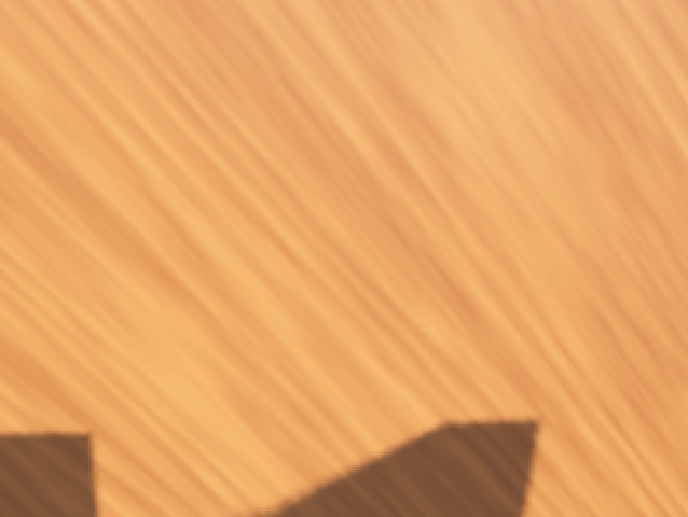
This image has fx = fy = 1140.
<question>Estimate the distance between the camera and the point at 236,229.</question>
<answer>114mm</answer>
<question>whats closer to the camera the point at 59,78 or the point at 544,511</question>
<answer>the point at 59,78</answer>
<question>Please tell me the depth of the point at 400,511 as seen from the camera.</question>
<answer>134mm</answer>
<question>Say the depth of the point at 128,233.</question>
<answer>112mm</answer>
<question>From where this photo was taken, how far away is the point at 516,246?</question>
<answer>121mm</answer>
